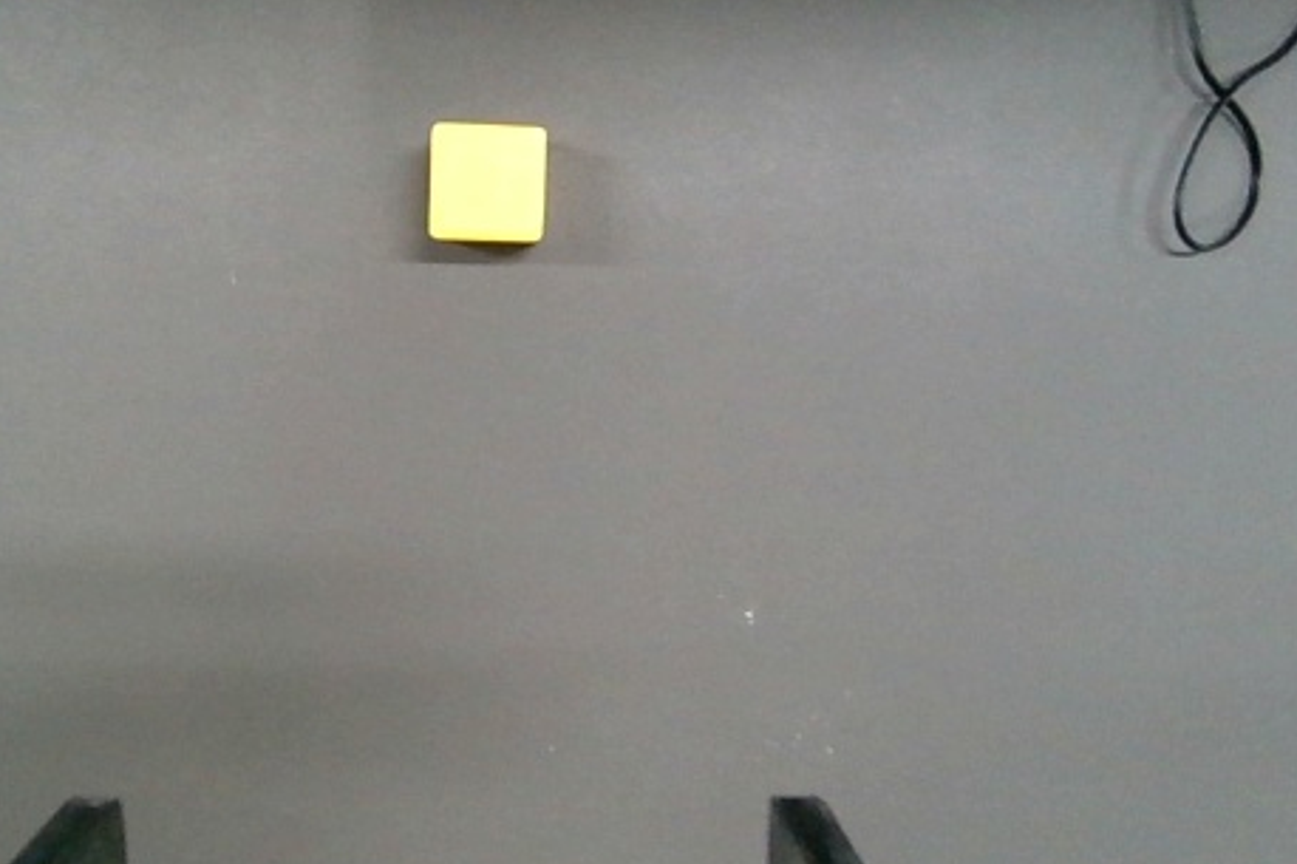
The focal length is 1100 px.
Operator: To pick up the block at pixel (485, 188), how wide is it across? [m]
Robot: About 0.050m.
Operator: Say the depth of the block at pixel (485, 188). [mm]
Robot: The depth is 485mm.
